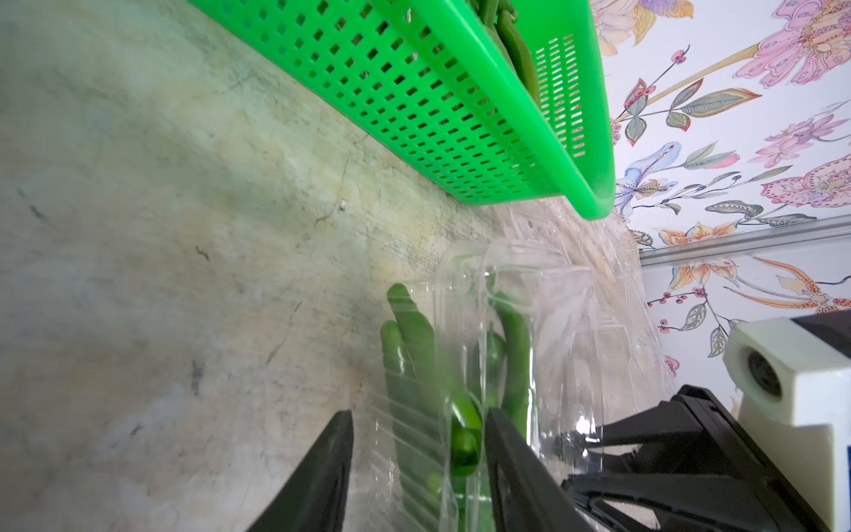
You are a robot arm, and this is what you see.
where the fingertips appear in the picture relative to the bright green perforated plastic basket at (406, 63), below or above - below
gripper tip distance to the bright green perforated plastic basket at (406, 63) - 13.1 centimeters
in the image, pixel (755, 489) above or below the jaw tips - below
